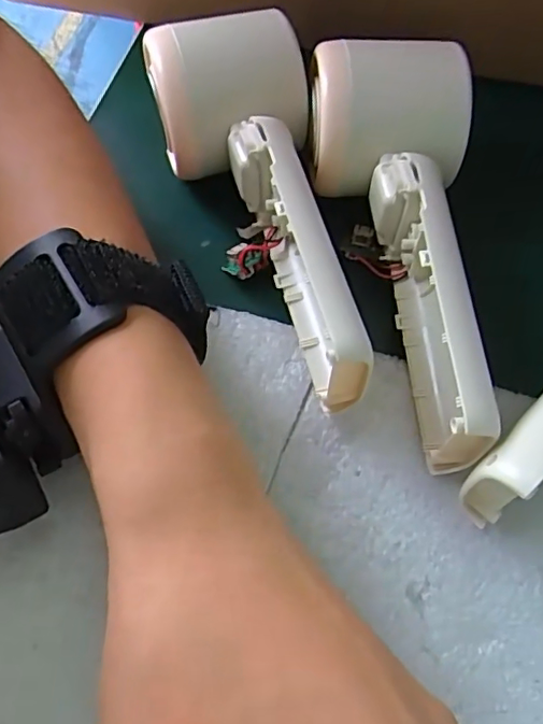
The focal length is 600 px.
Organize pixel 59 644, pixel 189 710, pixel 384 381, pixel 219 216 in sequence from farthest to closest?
pixel 219 216 → pixel 384 381 → pixel 59 644 → pixel 189 710

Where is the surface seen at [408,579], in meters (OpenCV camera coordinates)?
(0.042, 0.067, 0.186)

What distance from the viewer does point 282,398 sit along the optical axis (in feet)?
0.69

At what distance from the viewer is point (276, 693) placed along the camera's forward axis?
0.11m

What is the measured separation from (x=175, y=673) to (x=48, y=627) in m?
0.09

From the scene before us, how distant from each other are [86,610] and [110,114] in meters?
0.21

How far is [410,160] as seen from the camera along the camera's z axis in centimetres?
20.4

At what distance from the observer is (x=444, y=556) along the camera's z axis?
0.19m

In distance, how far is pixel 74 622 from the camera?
7.20 inches

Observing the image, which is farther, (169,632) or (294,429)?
(294,429)

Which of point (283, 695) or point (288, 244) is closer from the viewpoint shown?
point (283, 695)

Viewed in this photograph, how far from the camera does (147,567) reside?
0.405 feet

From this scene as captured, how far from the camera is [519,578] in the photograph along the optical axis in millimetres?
183

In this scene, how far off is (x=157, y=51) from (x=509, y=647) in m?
0.24

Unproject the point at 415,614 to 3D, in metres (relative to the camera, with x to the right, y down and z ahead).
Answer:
(0.044, 0.077, 0.182)

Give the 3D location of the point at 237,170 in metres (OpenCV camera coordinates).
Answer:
(-0.013, -0.070, 0.221)

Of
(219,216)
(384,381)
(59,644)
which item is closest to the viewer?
(59,644)

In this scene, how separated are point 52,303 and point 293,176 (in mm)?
90

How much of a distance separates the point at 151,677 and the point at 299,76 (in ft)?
0.67

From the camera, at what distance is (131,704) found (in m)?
0.12

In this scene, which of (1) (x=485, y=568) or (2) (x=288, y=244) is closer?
(1) (x=485, y=568)

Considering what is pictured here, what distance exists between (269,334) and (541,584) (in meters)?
0.12

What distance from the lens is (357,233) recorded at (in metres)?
0.24
